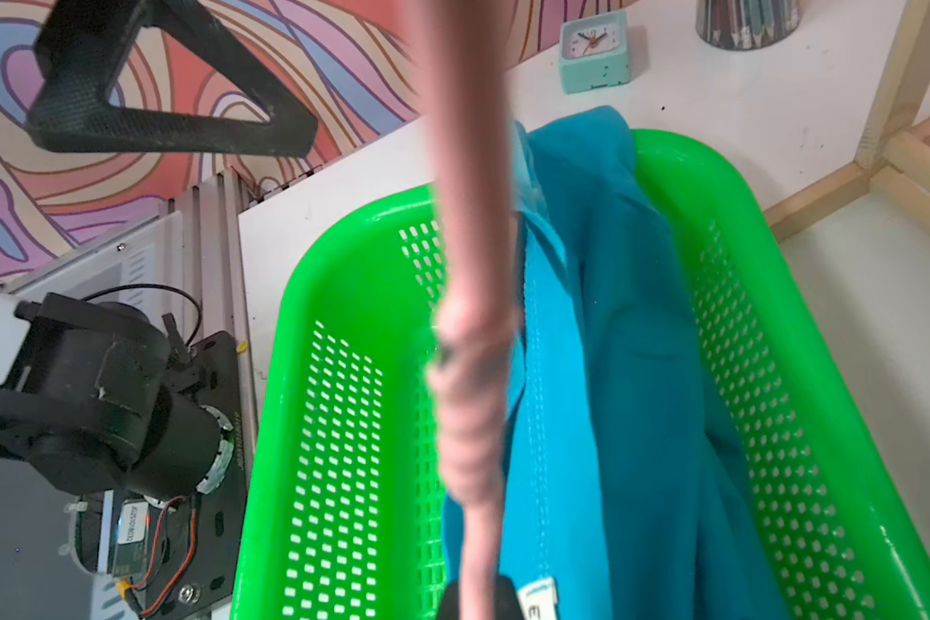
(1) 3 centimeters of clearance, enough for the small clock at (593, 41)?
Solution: nope
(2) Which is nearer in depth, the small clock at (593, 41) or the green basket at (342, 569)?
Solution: the green basket
